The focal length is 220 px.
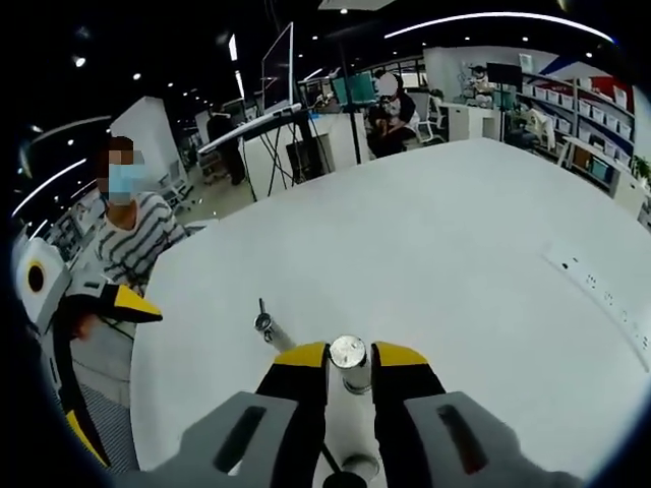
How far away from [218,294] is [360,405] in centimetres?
21.4

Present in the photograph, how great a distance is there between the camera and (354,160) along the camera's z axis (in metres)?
1.95

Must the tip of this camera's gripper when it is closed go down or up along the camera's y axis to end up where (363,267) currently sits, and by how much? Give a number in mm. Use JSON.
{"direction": "up", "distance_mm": 40}

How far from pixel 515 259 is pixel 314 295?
0.783 ft

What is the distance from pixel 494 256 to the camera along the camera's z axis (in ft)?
0.68

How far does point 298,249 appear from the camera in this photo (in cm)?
28.2

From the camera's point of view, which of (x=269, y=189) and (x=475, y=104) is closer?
(x=269, y=189)

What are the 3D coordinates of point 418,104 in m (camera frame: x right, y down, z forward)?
(0.926, -1.671, 1.958)

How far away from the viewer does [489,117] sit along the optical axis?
237.5 cm

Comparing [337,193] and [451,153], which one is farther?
[451,153]

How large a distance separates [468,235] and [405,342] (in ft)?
0.55

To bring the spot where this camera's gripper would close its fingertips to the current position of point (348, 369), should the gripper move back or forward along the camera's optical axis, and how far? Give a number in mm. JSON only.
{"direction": "back", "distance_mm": 25}

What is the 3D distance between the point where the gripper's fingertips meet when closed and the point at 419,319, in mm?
82

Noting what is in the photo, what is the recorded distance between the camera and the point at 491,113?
2.32 metres

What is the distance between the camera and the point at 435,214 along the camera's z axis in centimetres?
29.0

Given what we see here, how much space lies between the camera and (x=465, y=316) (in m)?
0.16

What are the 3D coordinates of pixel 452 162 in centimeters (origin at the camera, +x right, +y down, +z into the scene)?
(28.0, -21.3, 44.7)

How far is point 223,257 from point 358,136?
6.138 feet

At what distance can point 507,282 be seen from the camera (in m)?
0.17

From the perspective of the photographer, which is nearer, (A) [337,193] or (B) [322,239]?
(B) [322,239]

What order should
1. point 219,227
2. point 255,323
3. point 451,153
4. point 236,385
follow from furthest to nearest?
1. point 451,153
2. point 219,227
3. point 236,385
4. point 255,323

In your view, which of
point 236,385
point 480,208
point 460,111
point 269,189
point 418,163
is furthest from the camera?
point 460,111

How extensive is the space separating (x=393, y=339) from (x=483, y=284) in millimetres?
112

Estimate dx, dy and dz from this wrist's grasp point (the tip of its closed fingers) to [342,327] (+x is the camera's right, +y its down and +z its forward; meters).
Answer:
(-0.001, 0.009, 0.058)

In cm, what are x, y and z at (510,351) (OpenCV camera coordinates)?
(14.5, 8.7, 12.2)

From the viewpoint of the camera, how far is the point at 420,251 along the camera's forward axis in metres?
0.24

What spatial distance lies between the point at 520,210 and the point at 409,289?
10.26 inches
